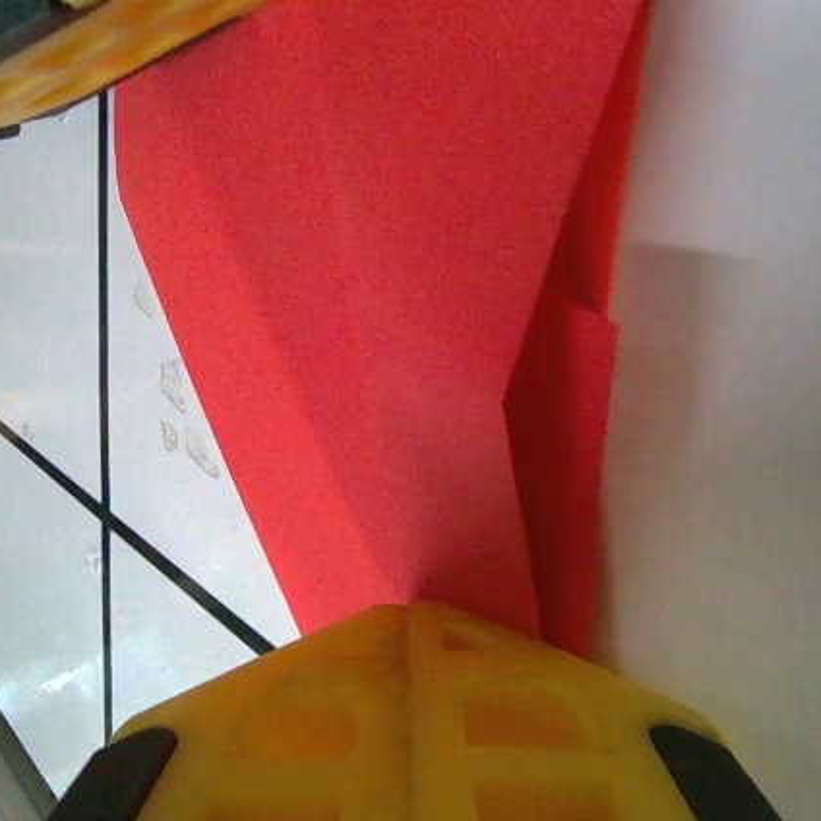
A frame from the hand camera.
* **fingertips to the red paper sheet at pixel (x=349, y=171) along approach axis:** 0.9 inches.
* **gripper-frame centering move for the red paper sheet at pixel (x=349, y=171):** Left by 0.3 inches, up by 2.1 inches.
